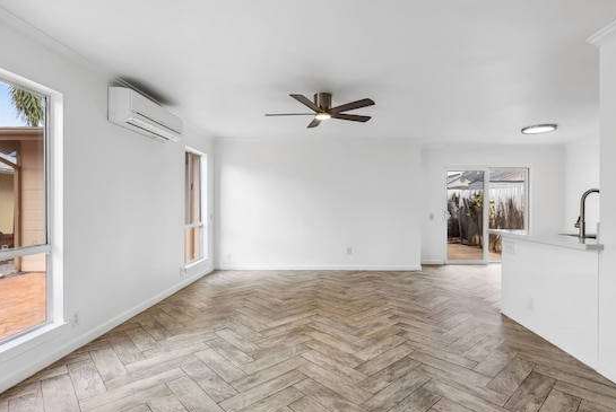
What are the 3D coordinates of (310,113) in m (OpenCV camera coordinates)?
(0.05, -1.23, 3.81)

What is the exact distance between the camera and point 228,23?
203 cm

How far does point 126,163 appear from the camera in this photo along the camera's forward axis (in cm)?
321

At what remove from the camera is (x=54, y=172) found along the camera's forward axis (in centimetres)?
248

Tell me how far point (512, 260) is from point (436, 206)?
3013mm

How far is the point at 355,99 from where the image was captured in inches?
135

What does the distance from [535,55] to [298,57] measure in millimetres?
1996

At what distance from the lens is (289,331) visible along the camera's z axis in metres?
2.86

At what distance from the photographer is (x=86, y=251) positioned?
8.84 feet

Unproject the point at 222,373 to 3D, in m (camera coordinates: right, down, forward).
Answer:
(-0.63, 1.25, 2.18)

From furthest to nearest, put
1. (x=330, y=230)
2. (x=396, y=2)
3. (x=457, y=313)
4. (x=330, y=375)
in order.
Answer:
(x=330, y=230) > (x=457, y=313) > (x=330, y=375) > (x=396, y=2)

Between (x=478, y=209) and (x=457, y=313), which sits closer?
(x=457, y=313)

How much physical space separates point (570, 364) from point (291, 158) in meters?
4.69

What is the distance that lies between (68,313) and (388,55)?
11.3 ft

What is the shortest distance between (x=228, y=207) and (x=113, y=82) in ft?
9.62

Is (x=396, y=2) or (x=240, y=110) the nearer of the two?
(x=396, y=2)

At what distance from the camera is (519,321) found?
2944mm

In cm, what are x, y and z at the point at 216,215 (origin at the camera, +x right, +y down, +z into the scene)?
(-174, 17, 565)

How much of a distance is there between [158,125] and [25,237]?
1605mm

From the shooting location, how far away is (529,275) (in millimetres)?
2818

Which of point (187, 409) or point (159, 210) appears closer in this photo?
point (187, 409)

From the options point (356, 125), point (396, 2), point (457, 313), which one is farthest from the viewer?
point (356, 125)

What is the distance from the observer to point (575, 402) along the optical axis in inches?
68.1
